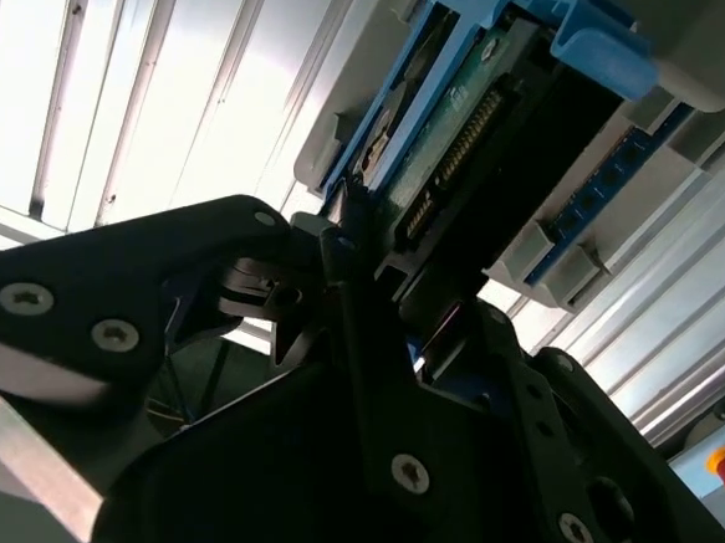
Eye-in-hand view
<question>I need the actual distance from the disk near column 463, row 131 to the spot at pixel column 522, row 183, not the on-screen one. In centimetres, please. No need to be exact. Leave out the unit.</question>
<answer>2</answer>
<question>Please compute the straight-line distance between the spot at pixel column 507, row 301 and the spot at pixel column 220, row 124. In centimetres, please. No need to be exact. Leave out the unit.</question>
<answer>23</answer>
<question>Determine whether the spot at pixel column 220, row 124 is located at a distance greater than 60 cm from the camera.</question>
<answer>no</answer>
